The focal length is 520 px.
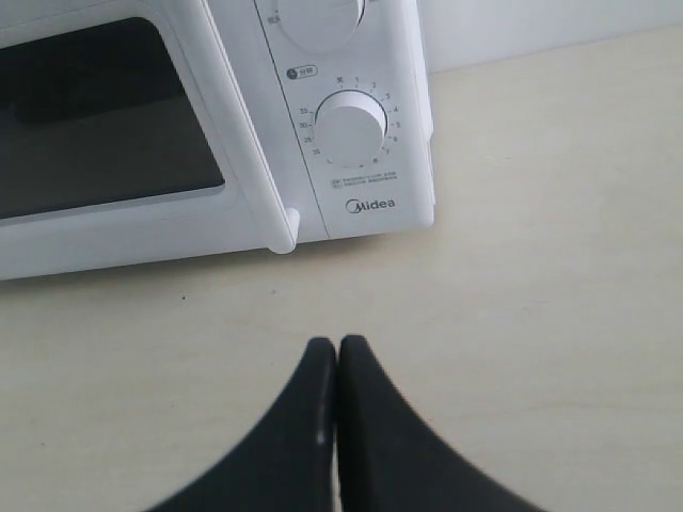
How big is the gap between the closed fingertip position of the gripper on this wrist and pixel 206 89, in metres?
0.219

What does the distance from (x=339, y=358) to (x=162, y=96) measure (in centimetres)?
26.5

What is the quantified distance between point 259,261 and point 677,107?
388 millimetres

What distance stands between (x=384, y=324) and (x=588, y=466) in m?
0.141

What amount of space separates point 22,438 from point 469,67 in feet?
1.881

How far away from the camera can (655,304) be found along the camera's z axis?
0.313 meters

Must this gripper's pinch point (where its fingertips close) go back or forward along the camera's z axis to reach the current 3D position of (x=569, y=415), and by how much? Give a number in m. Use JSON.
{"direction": "forward", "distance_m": 0.152}

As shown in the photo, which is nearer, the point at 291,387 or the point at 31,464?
the point at 291,387

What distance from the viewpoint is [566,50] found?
0.611 metres

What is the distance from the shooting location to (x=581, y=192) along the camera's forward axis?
408 mm

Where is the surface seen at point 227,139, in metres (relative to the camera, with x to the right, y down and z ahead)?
(-0.066, -0.056, 0.311)

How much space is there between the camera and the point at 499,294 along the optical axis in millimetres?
346

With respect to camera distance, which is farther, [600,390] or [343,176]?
[343,176]

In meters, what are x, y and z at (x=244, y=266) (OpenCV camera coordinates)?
(-0.078, 0.027, 0.435)

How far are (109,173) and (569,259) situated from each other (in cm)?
31.9

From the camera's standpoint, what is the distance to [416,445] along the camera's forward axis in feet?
0.244

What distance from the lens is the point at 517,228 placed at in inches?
15.47

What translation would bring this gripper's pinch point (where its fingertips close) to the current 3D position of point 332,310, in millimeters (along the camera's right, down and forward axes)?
(-7, 21, 250)

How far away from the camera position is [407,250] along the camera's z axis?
1.322ft

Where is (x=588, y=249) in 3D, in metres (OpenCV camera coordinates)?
(0.169, 0.010, 0.360)

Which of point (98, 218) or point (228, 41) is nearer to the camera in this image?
point (228, 41)

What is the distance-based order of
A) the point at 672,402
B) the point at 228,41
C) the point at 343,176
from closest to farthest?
the point at 672,402 < the point at 228,41 < the point at 343,176

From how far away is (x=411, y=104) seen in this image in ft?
1.082

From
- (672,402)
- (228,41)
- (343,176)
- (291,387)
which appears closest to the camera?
(291,387)

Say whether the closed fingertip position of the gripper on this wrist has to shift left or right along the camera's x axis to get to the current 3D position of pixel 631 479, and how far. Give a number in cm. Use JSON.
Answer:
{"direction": "right", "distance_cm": 13.1}

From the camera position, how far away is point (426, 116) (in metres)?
0.376

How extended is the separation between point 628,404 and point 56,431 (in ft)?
1.119
